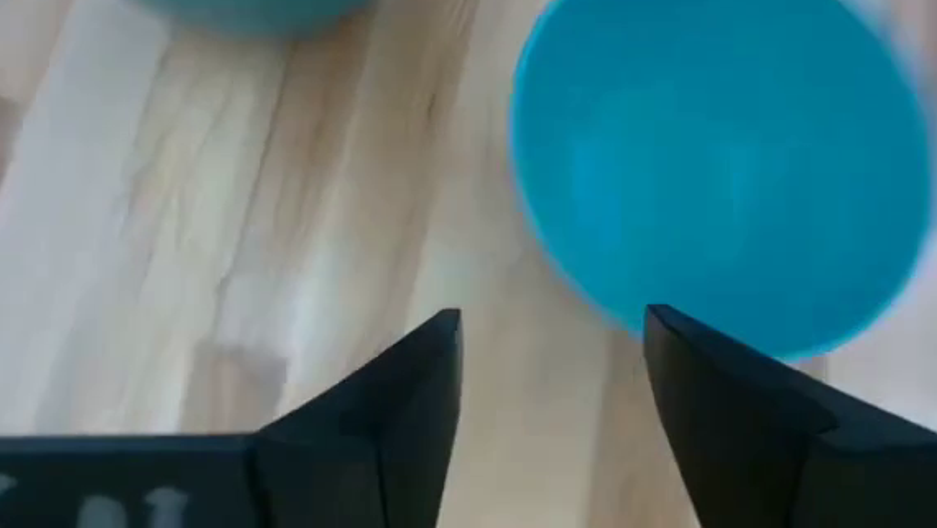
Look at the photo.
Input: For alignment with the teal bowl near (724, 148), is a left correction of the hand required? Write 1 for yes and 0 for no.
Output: 0
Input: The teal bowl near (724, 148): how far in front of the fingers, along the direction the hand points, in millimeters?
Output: 142 mm
